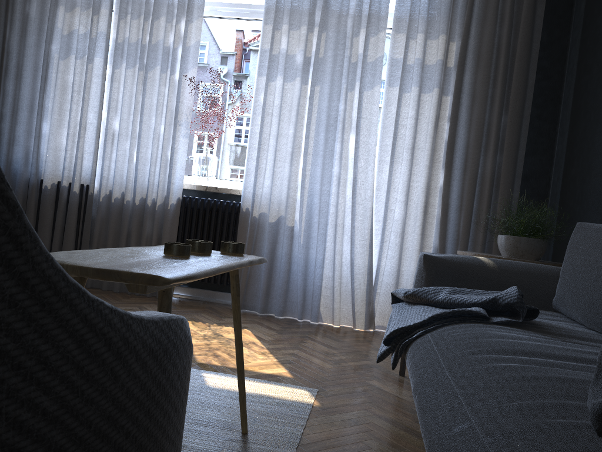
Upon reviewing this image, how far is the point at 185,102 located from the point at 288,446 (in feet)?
8.99

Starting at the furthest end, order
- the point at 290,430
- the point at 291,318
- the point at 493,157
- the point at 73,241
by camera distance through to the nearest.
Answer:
the point at 73,241, the point at 291,318, the point at 493,157, the point at 290,430

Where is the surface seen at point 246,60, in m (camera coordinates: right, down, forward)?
(-0.42, -1.33, 4.01)

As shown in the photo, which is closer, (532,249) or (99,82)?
(532,249)

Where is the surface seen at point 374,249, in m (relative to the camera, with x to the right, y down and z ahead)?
(0.49, 0.10, 3.49)

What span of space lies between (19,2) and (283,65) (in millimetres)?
2049

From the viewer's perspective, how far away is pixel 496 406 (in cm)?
90

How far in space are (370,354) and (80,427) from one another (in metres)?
2.59

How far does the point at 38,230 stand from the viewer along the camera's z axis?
3.84 meters

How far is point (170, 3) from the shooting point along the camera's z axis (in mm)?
3638

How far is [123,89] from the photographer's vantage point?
12.2 ft

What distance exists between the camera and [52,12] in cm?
381

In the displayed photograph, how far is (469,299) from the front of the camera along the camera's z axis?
1.77 meters

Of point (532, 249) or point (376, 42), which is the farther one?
point (376, 42)

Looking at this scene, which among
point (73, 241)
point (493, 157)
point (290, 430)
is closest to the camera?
point (290, 430)

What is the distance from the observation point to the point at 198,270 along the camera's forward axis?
1.03m

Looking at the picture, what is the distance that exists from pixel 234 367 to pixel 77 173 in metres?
2.26

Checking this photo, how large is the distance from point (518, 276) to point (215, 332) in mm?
1577

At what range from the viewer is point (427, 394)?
3.76ft

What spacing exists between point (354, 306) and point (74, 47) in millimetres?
2773

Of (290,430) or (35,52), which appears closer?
(290,430)

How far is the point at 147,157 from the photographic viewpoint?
3.72 meters

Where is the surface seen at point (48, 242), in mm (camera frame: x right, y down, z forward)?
(-1863, 62, 3845)
